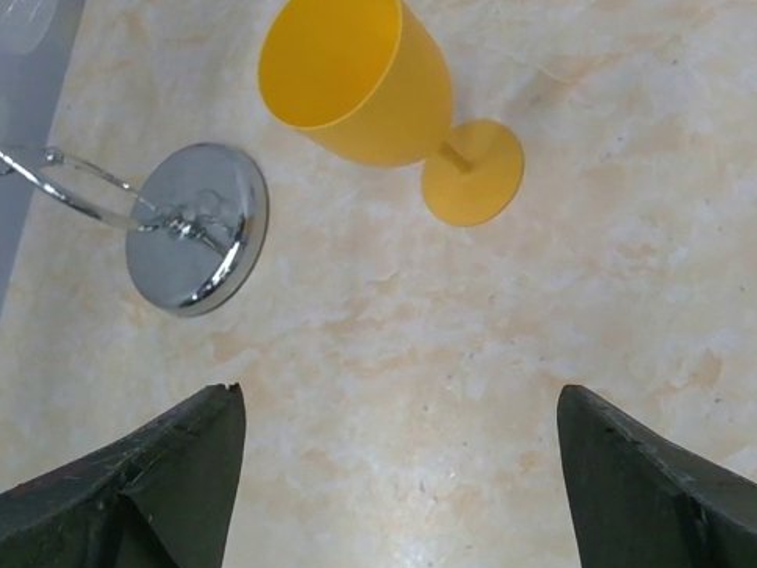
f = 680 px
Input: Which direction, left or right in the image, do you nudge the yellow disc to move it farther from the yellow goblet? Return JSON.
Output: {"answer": "right"}
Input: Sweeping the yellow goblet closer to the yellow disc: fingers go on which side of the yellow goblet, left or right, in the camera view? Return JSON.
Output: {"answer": "left"}
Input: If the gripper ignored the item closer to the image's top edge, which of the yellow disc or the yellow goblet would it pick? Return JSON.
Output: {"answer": "the yellow disc"}
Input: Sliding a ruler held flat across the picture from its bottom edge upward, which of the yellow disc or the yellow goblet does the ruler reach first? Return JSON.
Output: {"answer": "the yellow disc"}
